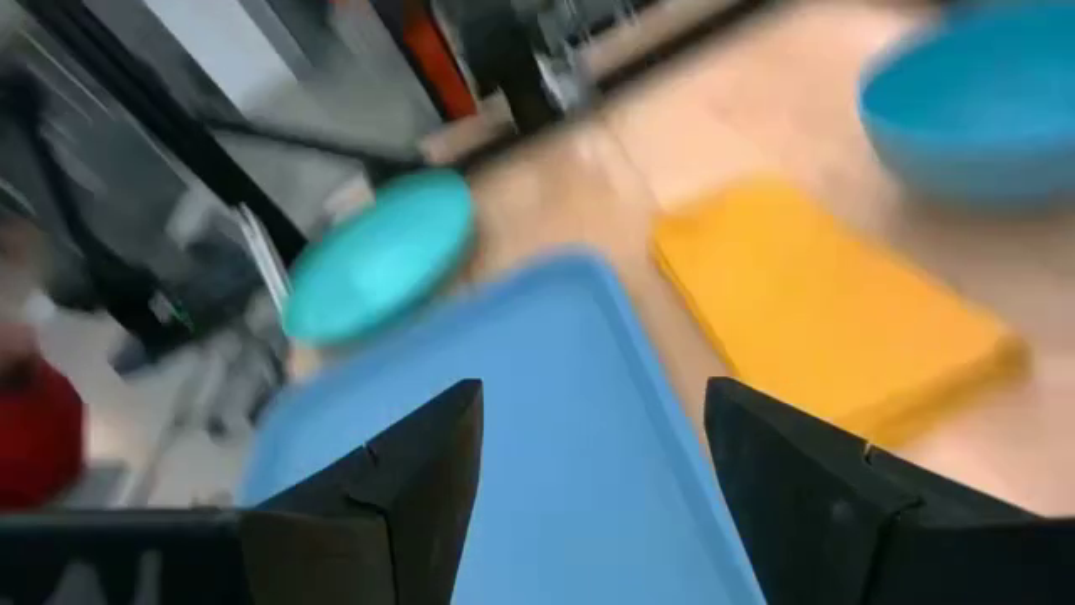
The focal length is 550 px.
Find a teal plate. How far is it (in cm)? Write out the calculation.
Location: (387, 257)
Endpoints: (288, 335), (467, 191)
Apparent span = √((467 − 288)² + (335 − 191)²) = 230 px
Real span ≈ 24.6 cm
Distance from the camera = focal length × real span / apparent span = 550 × 24.6 / 230 = 58.8 cm
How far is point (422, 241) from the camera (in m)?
0.637
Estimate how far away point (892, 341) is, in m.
0.290
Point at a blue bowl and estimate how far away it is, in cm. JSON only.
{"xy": [968, 93], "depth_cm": 35.6}
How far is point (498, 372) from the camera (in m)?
0.431
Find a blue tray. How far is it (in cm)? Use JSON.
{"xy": [602, 528], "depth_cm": 30.5}
